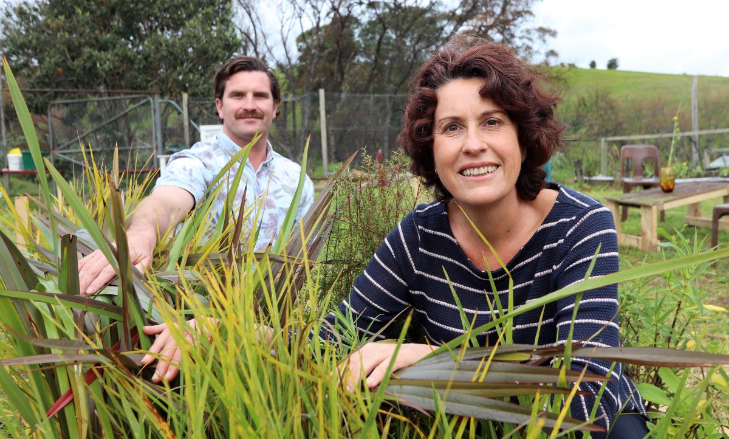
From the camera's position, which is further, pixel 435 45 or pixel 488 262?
pixel 435 45

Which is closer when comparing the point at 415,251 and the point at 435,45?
the point at 415,251

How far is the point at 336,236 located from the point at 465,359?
51.0 inches

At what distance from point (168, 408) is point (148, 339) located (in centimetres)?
15

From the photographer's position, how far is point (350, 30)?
65.2ft

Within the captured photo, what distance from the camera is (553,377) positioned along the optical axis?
0.70m

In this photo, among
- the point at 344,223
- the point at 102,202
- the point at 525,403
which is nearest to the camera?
the point at 525,403

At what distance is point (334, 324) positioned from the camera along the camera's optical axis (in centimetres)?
136

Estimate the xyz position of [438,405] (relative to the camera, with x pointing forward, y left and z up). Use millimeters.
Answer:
(706, -92, -230)

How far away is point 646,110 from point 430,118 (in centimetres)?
1654

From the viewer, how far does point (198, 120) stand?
43.8ft

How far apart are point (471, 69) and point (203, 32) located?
14.2 meters

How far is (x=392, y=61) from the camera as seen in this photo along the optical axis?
2072 centimetres

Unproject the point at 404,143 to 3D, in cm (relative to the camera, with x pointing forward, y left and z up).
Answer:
(192, -14, 26)

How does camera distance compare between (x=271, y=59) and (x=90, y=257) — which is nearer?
(x=90, y=257)

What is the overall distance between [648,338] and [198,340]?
1184mm

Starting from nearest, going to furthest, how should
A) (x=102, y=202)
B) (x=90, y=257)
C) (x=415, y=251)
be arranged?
(x=90, y=257), (x=102, y=202), (x=415, y=251)

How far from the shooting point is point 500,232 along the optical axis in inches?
66.2

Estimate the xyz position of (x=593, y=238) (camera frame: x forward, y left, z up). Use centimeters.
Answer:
(143, -57, -5)

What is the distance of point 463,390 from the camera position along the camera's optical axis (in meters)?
0.73

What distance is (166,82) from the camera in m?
14.8

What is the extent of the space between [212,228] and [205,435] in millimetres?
1074

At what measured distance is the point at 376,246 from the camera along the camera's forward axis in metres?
2.08
